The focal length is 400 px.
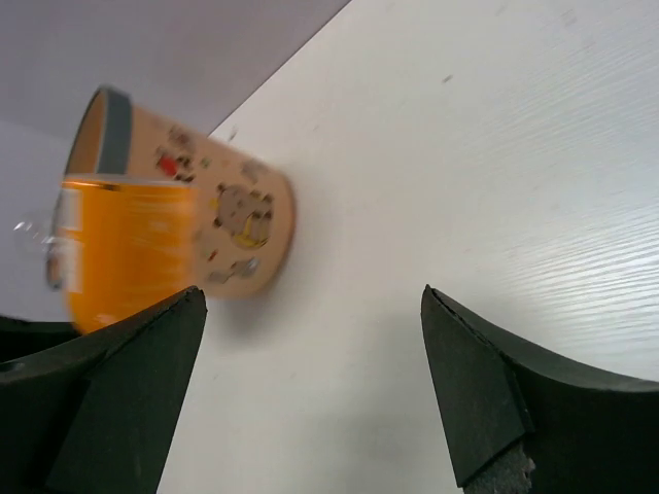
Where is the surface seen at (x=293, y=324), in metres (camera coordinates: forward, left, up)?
(0.507, 0.045, -0.090)

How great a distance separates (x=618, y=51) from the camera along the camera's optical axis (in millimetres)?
290

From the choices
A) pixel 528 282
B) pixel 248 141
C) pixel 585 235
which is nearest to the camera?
pixel 585 235

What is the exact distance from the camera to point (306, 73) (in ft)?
1.984

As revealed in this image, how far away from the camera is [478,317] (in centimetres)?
11.1

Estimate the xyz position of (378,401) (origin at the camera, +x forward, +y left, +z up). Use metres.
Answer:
(0.387, -0.047, -0.143)

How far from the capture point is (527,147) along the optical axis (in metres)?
0.327

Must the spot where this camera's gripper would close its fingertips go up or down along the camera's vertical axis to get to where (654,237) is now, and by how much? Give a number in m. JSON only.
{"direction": "up", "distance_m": 0.027}

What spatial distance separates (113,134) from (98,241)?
252 millimetres

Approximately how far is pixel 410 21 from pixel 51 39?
53.9cm

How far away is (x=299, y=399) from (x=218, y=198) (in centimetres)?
25.5

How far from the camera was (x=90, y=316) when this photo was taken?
0.651ft

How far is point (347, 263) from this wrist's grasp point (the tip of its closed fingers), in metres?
0.310

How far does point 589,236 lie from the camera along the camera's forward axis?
28.1cm

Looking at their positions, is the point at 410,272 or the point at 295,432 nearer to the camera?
the point at 410,272

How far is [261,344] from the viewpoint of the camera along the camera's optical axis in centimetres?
55.3

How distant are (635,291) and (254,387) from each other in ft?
1.458

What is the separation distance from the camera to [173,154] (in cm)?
44.7

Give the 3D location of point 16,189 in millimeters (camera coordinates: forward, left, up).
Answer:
(772, 606, 123)

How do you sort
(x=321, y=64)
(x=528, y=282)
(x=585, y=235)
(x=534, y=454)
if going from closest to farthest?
(x=534, y=454) → (x=585, y=235) → (x=528, y=282) → (x=321, y=64)

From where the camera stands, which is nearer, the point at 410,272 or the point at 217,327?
the point at 410,272

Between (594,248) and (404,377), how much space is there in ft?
0.623

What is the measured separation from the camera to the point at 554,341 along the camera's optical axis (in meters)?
0.284

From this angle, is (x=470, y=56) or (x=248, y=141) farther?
(x=248, y=141)

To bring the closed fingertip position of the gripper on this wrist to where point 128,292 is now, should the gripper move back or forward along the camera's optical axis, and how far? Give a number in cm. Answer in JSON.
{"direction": "forward", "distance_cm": 4.9}

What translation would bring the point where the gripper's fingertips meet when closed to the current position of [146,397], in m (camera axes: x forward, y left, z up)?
(-0.046, 0.041, -0.021)

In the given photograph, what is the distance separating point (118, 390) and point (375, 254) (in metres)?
0.354
